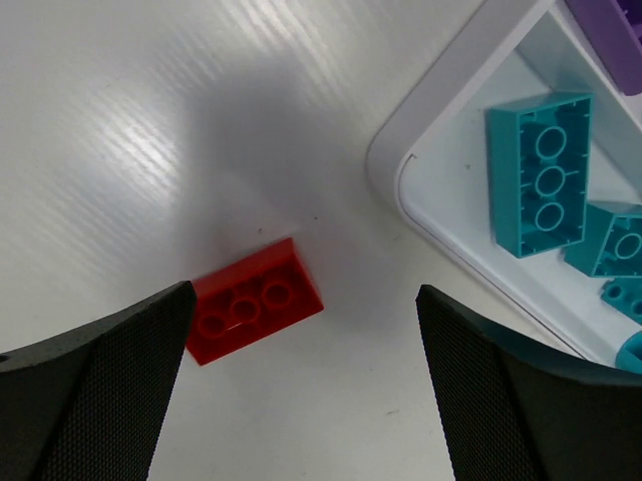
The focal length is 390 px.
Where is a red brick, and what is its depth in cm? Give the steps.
Pixel: (256, 301)
Endpoints: (227, 267), (261, 338)
Apparent size = sqrt((261 - 227)^2 + (338 - 267)^2) = 79 px
True size ≈ 3.6 cm
Distance from the camera = focal length * true size / apparent size = 390 * 3.6 / 79 = 17.8 cm
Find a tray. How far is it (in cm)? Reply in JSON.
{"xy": [441, 100], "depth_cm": 13.3}
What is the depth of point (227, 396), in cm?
21.5
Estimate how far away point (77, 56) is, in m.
0.143
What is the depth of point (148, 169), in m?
0.162
